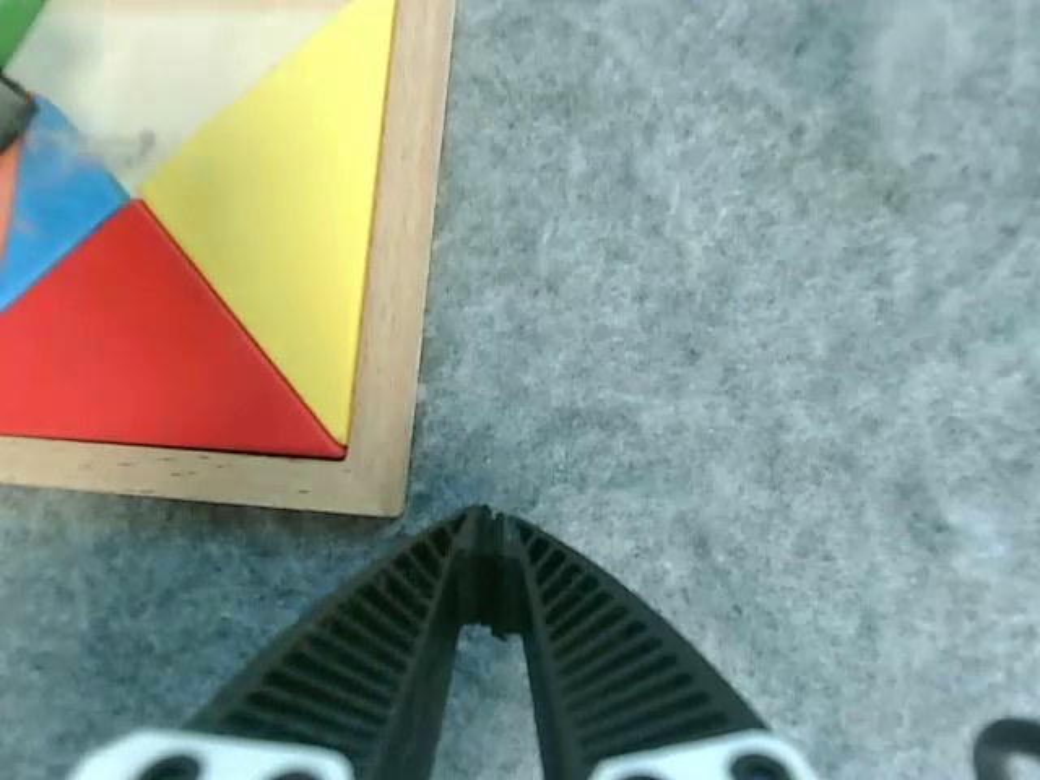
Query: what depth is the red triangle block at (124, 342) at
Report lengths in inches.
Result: 5.5
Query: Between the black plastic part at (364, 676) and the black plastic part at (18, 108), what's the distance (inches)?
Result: 5.6
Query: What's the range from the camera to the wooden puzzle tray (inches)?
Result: 5.3
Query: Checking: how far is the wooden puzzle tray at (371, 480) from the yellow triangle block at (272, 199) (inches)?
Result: 2.3
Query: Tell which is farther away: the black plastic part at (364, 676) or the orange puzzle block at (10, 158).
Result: orange puzzle block
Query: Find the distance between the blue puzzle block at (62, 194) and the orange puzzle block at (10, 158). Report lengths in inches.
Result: 0.6
